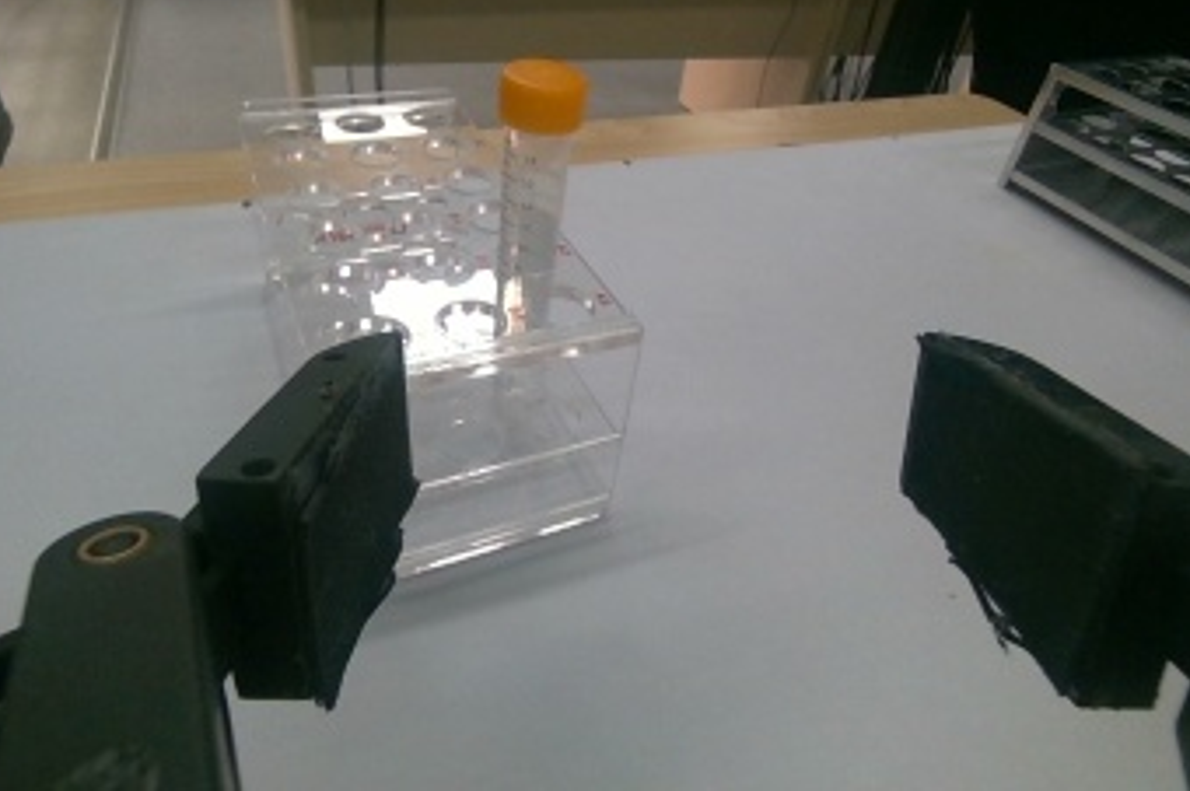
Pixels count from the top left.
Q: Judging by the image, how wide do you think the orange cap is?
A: About 19 millimeters
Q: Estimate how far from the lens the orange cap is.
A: About 172 millimeters
